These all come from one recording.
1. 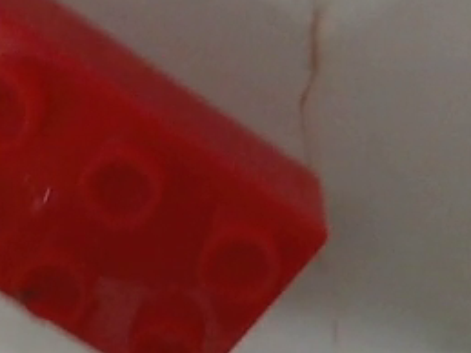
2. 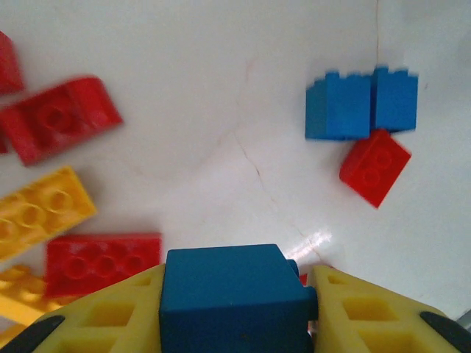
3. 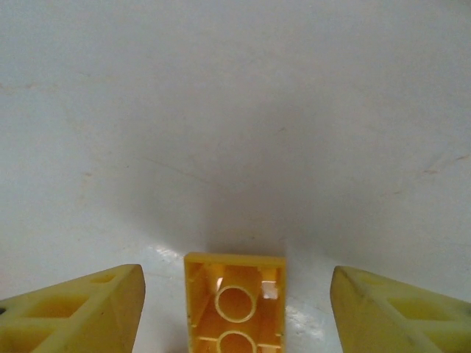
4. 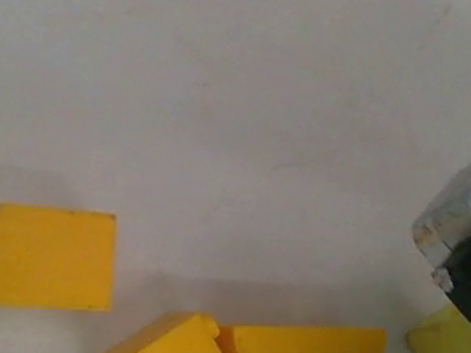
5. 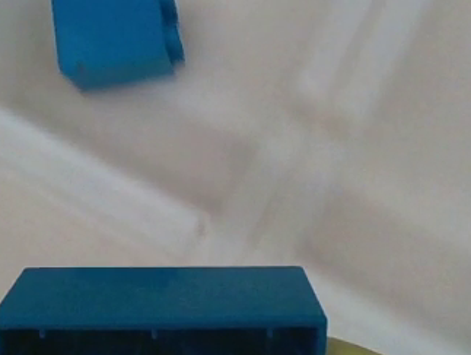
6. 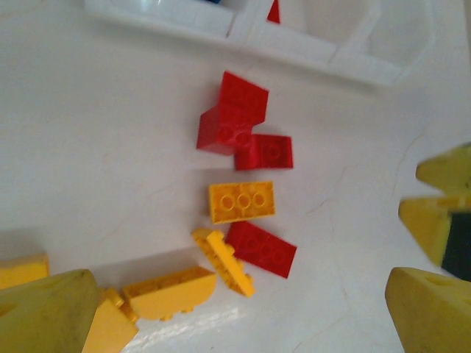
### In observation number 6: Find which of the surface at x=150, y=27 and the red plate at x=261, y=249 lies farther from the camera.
the red plate at x=261, y=249

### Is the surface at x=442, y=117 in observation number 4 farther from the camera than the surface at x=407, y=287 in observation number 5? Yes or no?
yes

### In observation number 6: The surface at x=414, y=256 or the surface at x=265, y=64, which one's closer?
the surface at x=265, y=64

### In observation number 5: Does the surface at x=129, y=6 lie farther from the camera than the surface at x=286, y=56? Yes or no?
no

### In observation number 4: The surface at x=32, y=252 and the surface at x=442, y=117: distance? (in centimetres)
21.0 centimeters

